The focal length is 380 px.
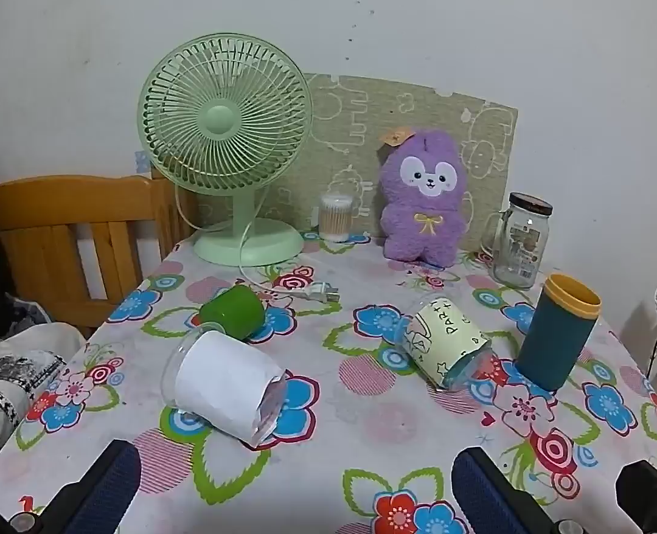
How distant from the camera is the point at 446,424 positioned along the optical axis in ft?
0.947

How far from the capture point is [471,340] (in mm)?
306

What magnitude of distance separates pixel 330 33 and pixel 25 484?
2.341ft

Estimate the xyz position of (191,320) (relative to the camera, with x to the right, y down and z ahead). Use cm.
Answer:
(-15.5, 5.8, 40.1)

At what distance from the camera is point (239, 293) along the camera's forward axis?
14.35 inches

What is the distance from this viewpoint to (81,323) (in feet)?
2.525

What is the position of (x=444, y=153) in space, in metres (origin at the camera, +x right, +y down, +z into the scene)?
(0.192, -0.193, 0.581)

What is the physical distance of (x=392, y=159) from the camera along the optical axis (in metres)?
0.589

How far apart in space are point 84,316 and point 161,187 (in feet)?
1.353

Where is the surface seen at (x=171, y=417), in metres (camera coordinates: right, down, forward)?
(-0.130, 0.121, 0.270)

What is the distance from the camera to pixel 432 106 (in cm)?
59.2

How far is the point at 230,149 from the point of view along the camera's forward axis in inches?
17.05

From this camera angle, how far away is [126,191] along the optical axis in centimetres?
63.0

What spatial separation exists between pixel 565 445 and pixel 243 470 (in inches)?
11.30

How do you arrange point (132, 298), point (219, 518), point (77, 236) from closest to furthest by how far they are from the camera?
point (219, 518), point (132, 298), point (77, 236)

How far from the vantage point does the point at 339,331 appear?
1.323 feet

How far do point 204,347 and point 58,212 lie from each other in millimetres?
655

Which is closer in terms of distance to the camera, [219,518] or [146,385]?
[219,518]

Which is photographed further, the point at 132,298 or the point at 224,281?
the point at 224,281

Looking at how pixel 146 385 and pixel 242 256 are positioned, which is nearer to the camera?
pixel 146 385

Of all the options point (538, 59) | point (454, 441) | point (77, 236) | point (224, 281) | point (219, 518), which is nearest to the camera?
point (219, 518)

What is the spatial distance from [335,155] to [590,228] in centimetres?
54.6

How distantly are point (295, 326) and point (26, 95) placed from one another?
801 mm
